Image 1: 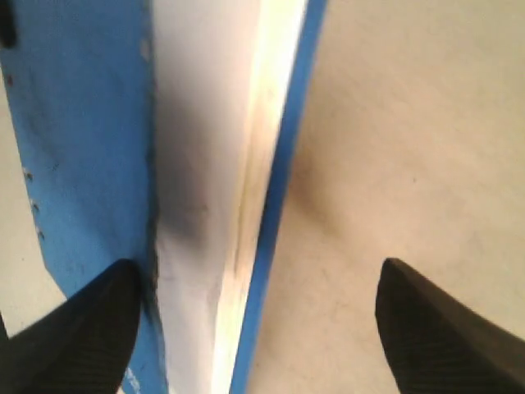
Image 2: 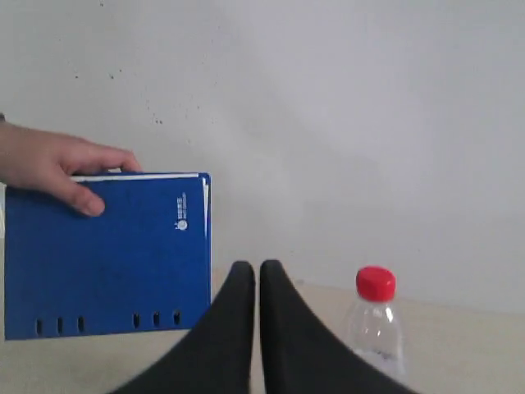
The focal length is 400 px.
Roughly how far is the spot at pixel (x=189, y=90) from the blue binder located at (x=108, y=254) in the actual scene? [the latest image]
The blue binder located at (x=108, y=254) lies at a distance from the spot at pixel (x=189, y=90) of about 44.6 cm.
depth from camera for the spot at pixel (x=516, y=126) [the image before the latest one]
The camera is separated from the spot at pixel (x=516, y=126) by 11.9 cm.
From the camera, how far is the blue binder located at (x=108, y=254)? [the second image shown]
The blue binder located at (x=108, y=254) lies at roughly 35.5 cm from the camera.
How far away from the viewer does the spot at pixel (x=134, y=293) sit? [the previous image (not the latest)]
The image puts the spot at pixel (x=134, y=293) at a depth of 9.6 cm.
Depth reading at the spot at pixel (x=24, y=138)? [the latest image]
Looking through the camera, the spot at pixel (x=24, y=138) is about 33.5 cm away.
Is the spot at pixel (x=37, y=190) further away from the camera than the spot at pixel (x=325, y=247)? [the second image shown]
No.
